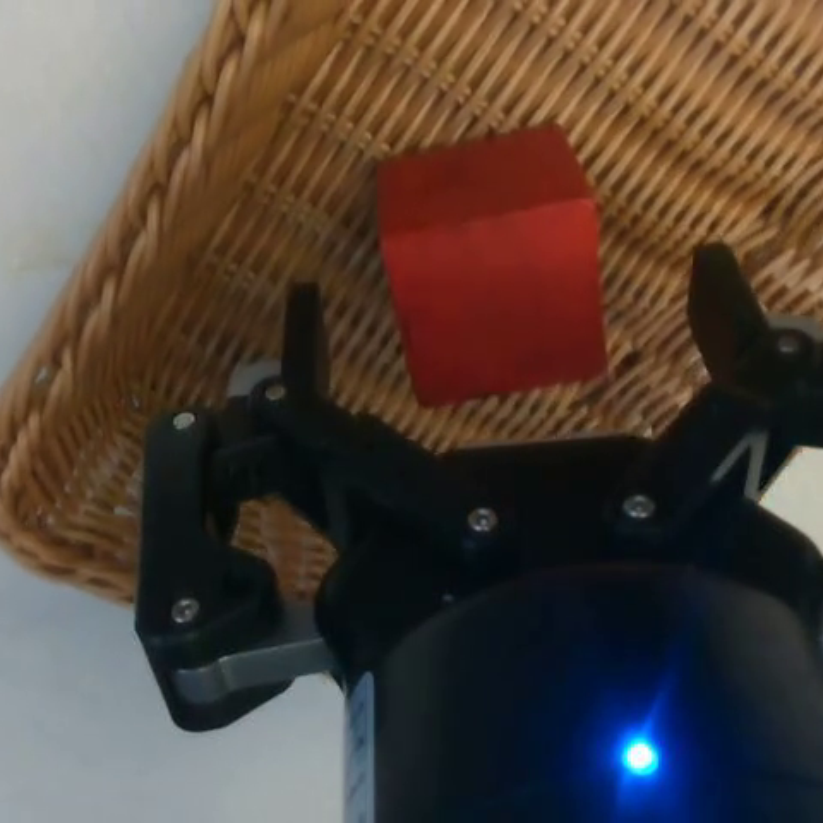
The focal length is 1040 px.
Would the horizontal pixel coordinate of the centre be smaller than that of the basket at [120, 309]?
no
Which side of the image centre is crowded by the basket at [120, 309], left or right?
left
